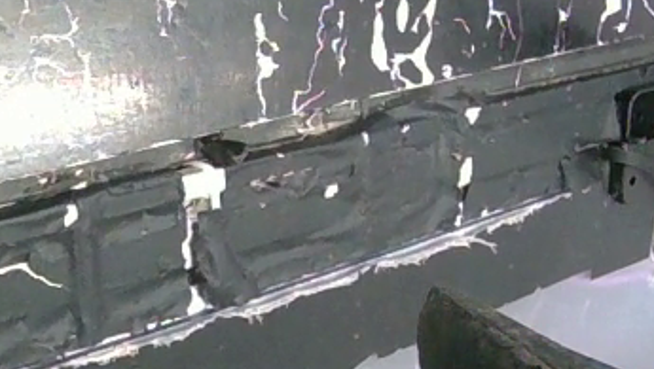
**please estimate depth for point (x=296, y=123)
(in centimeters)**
approximately 36.0 cm

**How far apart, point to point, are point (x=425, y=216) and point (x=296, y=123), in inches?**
approximately 4.0 in

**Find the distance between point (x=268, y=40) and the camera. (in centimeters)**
approximately 33.5 cm

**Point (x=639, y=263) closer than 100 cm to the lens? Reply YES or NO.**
YES

